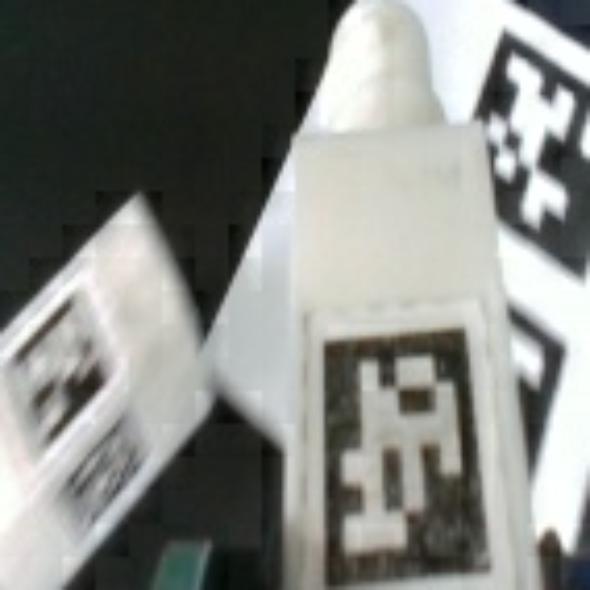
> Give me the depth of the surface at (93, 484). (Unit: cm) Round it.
It's roughly 18 cm from the lens.
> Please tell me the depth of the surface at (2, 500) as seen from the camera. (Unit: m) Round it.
The surface at (2, 500) sits about 0.17 m away.
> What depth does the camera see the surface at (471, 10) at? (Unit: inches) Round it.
9 in from the camera.
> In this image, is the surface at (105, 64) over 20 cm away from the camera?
Yes
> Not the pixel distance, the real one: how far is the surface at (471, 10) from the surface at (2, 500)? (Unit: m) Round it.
About 0.18 m, straight-line.
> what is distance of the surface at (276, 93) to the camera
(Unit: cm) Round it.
Somewhere near 24 cm.
